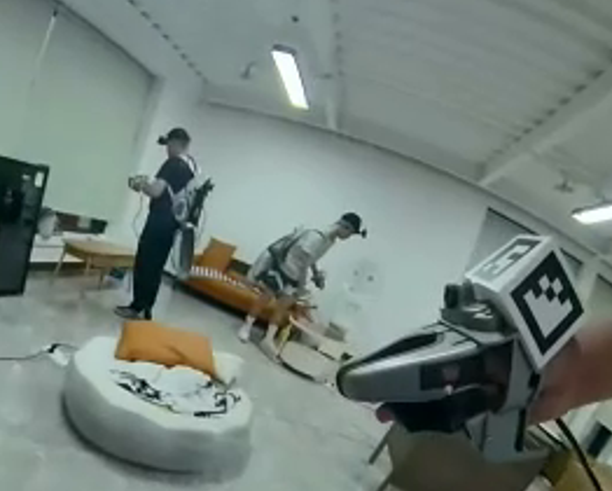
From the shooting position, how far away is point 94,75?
3.371 m

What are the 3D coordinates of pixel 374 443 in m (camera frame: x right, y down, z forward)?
(0.628, 1.445, 2.630)

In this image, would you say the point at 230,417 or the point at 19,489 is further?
the point at 230,417

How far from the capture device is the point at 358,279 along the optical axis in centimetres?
505.8

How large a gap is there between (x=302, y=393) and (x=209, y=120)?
171.38 inches

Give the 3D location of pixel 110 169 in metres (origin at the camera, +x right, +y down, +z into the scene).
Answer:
(-2.310, -1.076, 4.068)

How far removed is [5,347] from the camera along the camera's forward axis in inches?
55.25

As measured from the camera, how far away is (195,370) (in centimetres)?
160.5

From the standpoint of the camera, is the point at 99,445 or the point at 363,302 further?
the point at 363,302

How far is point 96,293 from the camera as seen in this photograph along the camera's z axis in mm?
3073

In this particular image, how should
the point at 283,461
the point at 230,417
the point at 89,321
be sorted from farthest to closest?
the point at 89,321
the point at 283,461
the point at 230,417

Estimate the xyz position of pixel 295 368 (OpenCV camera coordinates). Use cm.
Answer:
(-5.0, 115.5, 339.7)

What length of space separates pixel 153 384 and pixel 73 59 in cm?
342.5

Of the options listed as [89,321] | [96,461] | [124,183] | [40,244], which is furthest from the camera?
[124,183]

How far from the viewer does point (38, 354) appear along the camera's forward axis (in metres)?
1.515

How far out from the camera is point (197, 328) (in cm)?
340.9

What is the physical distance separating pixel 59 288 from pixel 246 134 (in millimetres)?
3674

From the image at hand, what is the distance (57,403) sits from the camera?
1.214 metres

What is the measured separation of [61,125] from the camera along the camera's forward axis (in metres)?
3.067

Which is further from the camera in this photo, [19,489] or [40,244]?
[40,244]

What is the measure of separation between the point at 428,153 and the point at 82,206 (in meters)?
4.483

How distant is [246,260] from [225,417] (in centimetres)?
393.3

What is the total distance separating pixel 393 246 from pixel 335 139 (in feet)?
5.420
